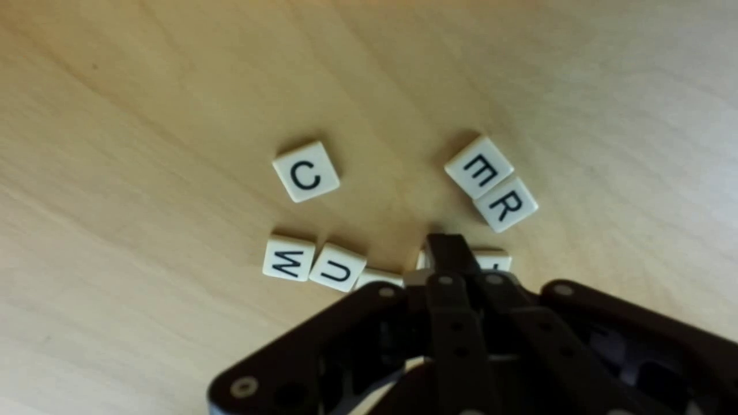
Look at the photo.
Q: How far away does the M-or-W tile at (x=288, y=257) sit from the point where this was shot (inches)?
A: 6.7 in.
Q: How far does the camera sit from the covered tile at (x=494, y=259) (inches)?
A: 6.9 in.
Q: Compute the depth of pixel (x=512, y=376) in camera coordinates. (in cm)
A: 9.0 cm.
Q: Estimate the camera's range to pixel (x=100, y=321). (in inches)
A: 7.4 in.
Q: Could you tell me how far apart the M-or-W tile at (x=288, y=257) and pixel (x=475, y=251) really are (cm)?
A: 7.7 cm.
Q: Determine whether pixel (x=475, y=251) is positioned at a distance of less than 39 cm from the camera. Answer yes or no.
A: Yes.
